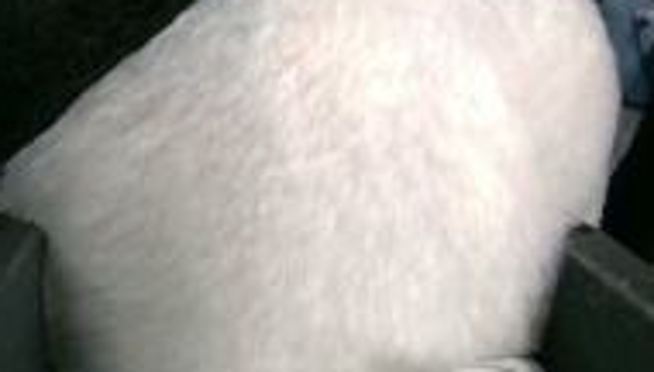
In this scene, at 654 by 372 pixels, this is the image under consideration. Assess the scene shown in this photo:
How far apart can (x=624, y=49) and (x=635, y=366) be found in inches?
57.88

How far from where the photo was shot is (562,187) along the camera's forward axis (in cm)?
9.6

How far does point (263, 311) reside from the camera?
0.083 meters

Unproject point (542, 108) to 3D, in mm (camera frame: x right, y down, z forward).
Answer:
(25, -9, 95)

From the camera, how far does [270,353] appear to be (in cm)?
8.3

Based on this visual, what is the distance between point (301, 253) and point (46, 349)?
34mm

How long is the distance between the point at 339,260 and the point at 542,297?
0.026m

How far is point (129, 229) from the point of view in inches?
3.31

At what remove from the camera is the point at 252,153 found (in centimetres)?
8.4

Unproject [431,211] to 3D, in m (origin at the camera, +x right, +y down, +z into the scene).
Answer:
(0.011, 0.003, 0.087)

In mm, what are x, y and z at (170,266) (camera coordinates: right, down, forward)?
(-18, 9, 84)

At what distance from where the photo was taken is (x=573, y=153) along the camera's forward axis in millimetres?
98

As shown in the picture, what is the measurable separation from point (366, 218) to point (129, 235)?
0.027 metres

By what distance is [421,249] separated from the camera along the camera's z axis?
86 mm

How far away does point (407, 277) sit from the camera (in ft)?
0.281

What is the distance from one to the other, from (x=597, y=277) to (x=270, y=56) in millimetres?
44

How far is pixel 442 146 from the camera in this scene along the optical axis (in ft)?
0.292
